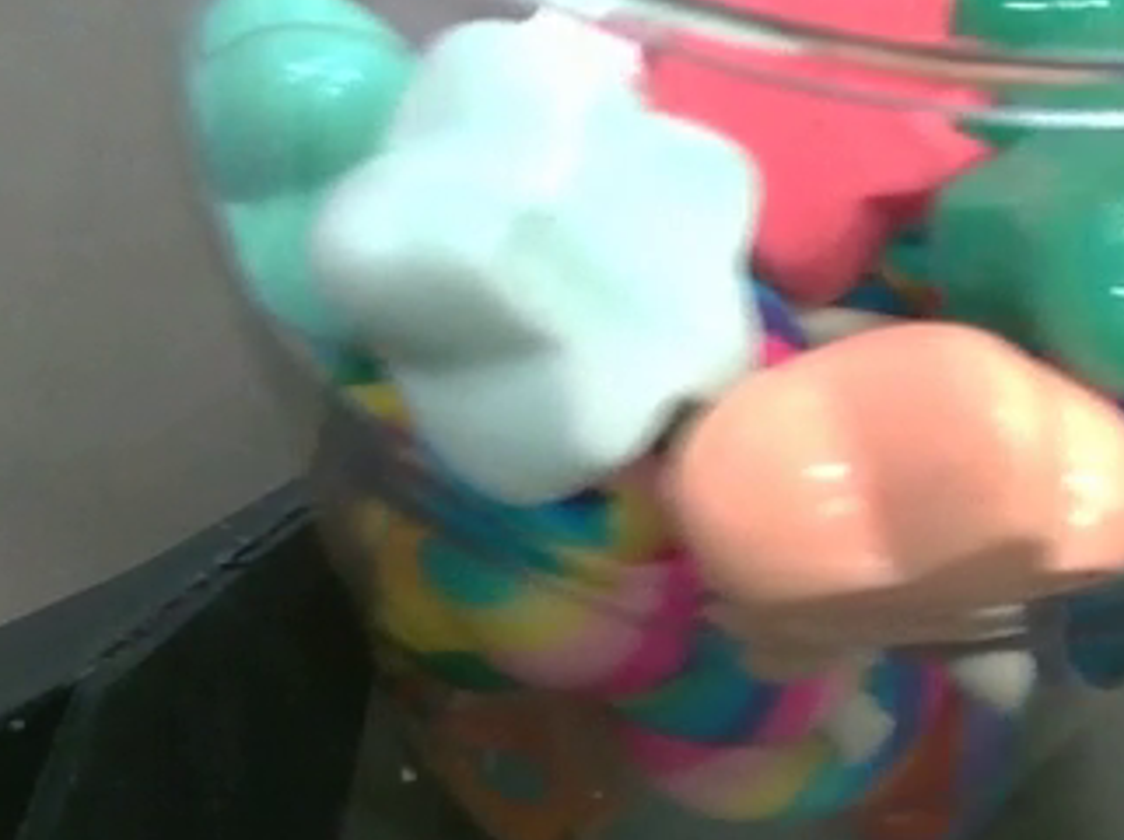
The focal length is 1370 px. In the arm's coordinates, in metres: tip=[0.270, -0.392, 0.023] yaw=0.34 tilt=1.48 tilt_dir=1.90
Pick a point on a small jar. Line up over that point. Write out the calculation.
Small jar: at (870, 19)
Where the gripper would land: (751, 493)
Offset right in the image ≈ 0.004 m
Offset up in the image ≈ 0.000 m
Image right, in the arm's axes = (cos(yaw), sin(yaw)) = (cos(0.34), sin(0.34)) = (0.943, 0.333)
Image up, in the arm's axes = (-sin(yaw), cos(yaw)) = (-0.333, 0.943)
Move = offset right * image right + offset up * image up = 0.004 * (0.943, 0.333) + 0.000 * (-0.333, 0.943) = (0.004, 0.001) m
Target = tip + move = (0.270, -0.392) + (0.004, 0.001) = (0.274, -0.391) m
Distance to move = sqrt(0.004^2 + 0.001^2) = 0.004 m
Lined up before moving (within 0.02 m)? 0.004 < 0.02, so yes
